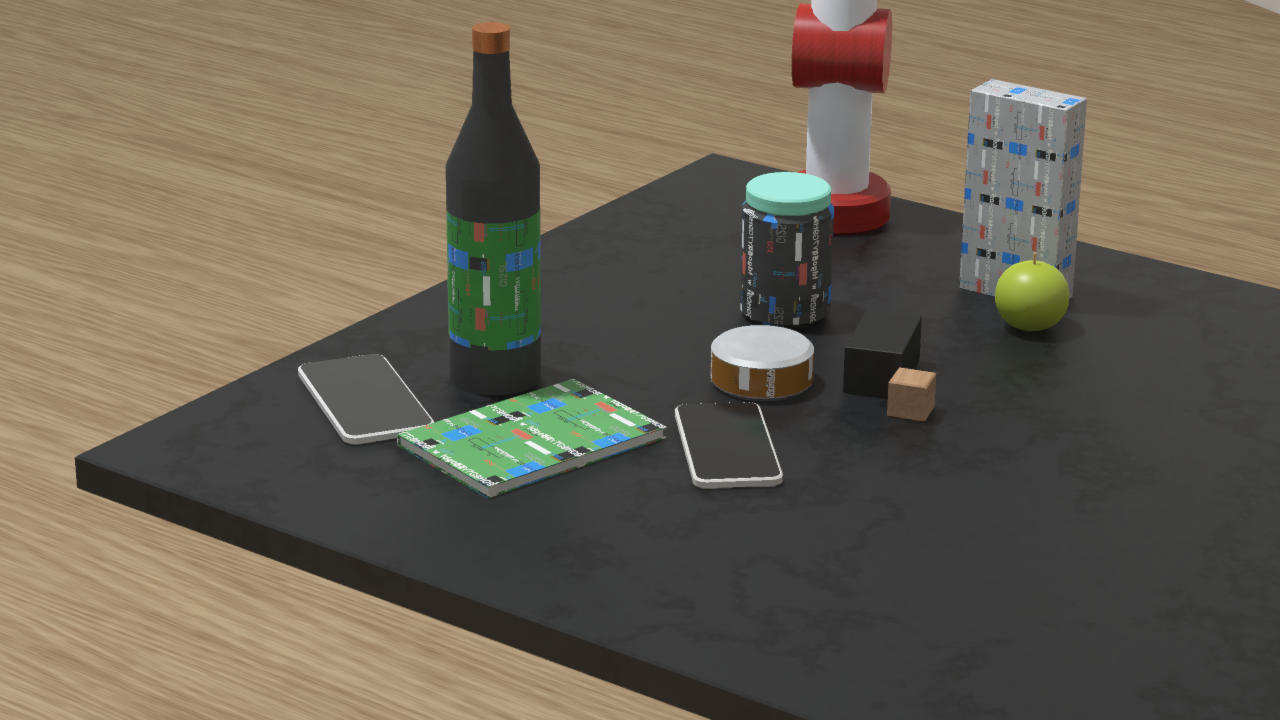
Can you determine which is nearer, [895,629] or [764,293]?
[895,629]

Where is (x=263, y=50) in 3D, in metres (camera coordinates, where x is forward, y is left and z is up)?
(5.380, 0.703, 0.578)

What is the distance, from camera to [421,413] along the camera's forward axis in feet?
7.563

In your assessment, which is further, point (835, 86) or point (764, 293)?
point (835, 86)

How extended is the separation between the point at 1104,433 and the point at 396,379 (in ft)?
1.891

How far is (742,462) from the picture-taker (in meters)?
2.227

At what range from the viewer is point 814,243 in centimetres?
246.3

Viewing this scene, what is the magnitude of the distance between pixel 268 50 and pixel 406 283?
3.957 ft

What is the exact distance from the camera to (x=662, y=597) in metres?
2.041

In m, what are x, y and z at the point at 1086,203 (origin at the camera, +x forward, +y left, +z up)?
(4.663, -0.723, 0.253)

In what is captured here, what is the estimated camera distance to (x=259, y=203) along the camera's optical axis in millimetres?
4630

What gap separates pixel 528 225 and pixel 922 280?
1.469ft

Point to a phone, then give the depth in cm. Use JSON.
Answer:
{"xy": [727, 445], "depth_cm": 225.5}

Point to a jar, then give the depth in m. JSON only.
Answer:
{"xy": [786, 250], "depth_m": 2.458}

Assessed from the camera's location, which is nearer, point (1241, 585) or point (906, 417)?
point (1241, 585)

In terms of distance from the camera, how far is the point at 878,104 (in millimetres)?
5118

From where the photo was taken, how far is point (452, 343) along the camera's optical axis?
2.364m

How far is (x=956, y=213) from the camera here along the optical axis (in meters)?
2.758

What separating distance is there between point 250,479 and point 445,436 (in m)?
0.158
